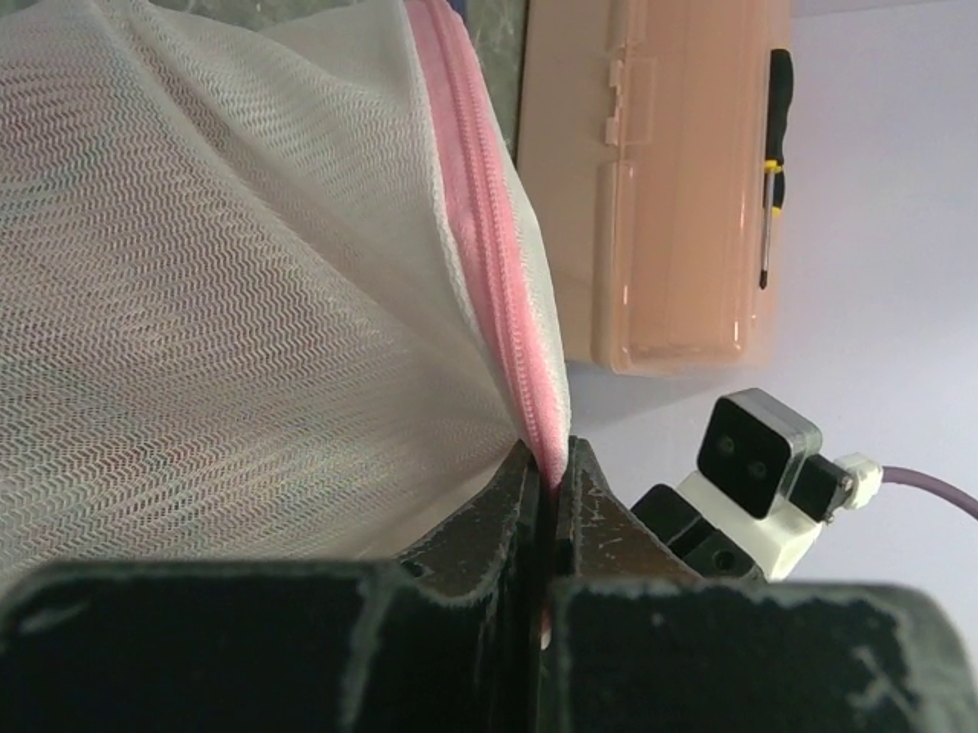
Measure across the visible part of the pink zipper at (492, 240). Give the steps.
True size ≈ 1.1 cm
Opposite edges: (459, 248), (517, 235)
Size in pixels = √((517 − 459)² + (248 − 235)²) = 59 px
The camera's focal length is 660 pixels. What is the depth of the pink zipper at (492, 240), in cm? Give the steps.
Distance = focal length × true size / size in pixels = 660 × 1.1 / 59 = 12.3 cm
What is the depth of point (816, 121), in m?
0.71
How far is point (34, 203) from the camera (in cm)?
13.5
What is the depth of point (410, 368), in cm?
15.3
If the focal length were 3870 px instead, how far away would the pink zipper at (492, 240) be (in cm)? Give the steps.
Distance = focal length × true size / size in pixels = 3870 × 1.1 / 59 = 72.2 cm
